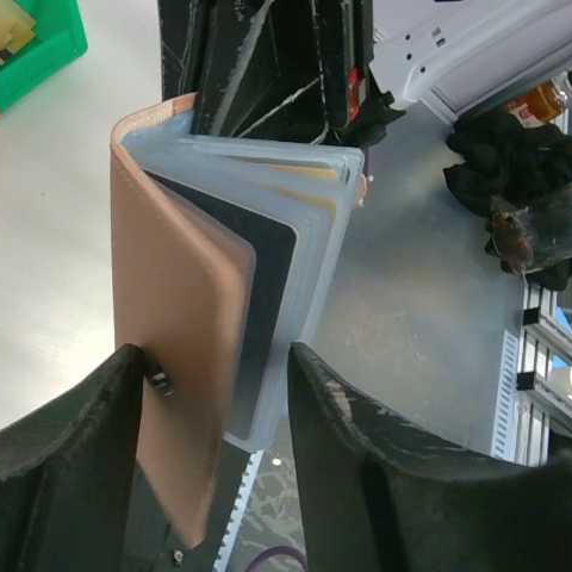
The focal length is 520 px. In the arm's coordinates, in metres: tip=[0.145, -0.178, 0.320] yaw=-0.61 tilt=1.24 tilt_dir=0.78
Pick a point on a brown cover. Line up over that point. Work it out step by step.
Brown cover: pixel (181, 259)
Where the gripper would land: (35, 417)
Offset right in the image: about -0.021 m (as if seen from straight overhead; perspective puts the point's pixel right of the landing spot)
Offset up in the image: about 0.016 m
Image right, in the arm's axes = (cos(yaw), sin(yaw)) = (cos(-0.61), sin(-0.61)) = (0.820, -0.573)
Image up, in the arm's axes = (-sin(yaw), cos(yaw)) = (0.573, 0.820)
Move = offset right * image right + offset up * image up = -0.021 * (0.820, -0.573) + 0.016 * (0.573, 0.820) = (-0.008, 0.025) m
Goal = tip + move = (0.145, -0.178) + (-0.008, 0.025) = (0.137, -0.153) m
Distance to move = sqrt((-0.008)^2 + 0.025^2) = 0.026 m
Lined up to begin with (within 0.02 m)? 0.026 >= 0.02, so no
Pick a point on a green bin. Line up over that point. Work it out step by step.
Green bin: pixel (55, 47)
Where the gripper would land: (35, 417)
Offset right in the image: about -0.022 m (as if seen from straight overhead; perspective puts the point's pixel right of the landing spot)
Offset up in the image: about 0.324 m
Image right, in the arm's axes = (cos(yaw), sin(yaw)) = (cos(-0.61), sin(-0.61)) = (0.820, -0.573)
Image up, in the arm's axes = (-sin(yaw), cos(yaw)) = (0.573, 0.820)
Move = offset right * image right + offset up * image up = -0.022 * (0.820, -0.573) + 0.324 * (0.573, 0.820) = (0.168, 0.278) m
Goal = tip + move = (0.145, -0.178) + (0.168, 0.278) = (0.313, 0.100) m
Distance to move = sqrt(0.168^2 + 0.278^2) = 0.325 m
Lined up to begin with (within 0.02 m)? 0.325 >= 0.02, so no
